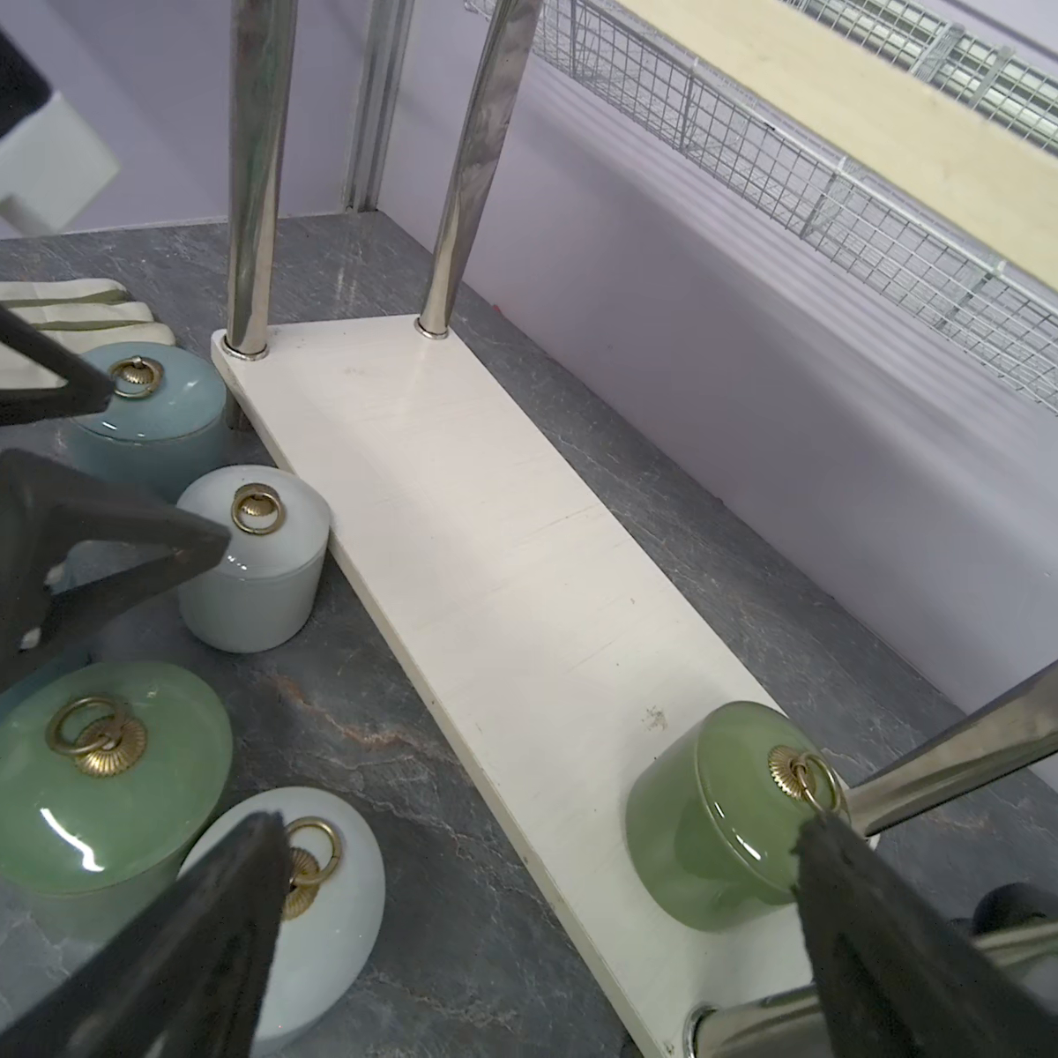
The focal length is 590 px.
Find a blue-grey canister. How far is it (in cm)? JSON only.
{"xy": [151, 443], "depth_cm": 30.8}
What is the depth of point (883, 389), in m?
0.536
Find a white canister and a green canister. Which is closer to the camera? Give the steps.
White canister: pixel (244, 604), depth ≈ 30.7 cm
Green canister: pixel (720, 802), depth ≈ 24.6 cm
Comparison: 24.6 < 30.7
Closer: green canister
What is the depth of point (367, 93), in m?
0.689
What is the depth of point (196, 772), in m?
0.226
